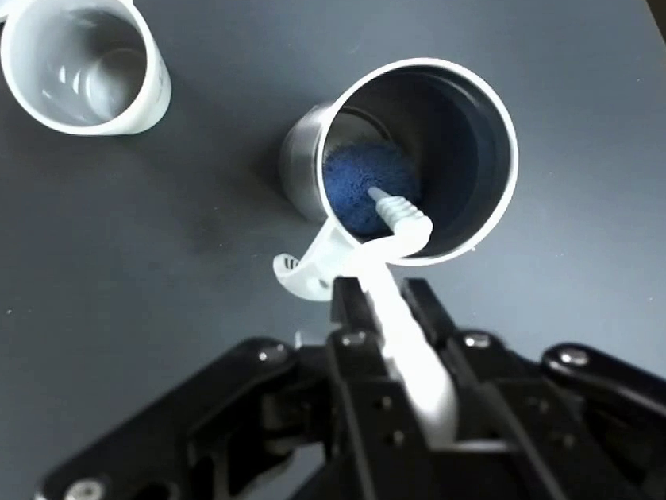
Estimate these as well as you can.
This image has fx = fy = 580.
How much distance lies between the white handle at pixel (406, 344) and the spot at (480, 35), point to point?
Around 393 millimetres.
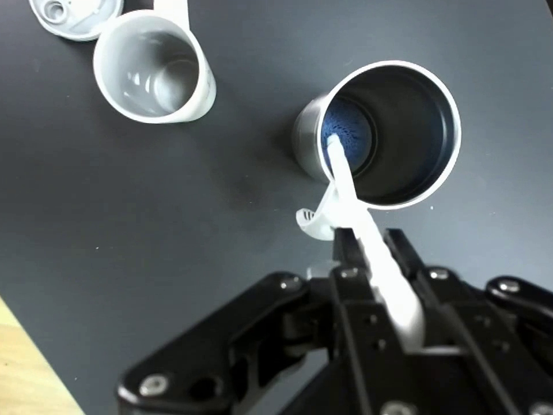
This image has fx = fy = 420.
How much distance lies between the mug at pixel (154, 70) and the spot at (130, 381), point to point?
Around 409 millimetres.
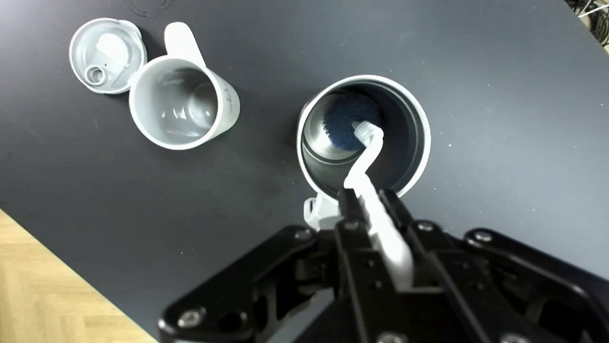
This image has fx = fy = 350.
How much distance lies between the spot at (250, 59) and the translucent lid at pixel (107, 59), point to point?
Around 171 millimetres.
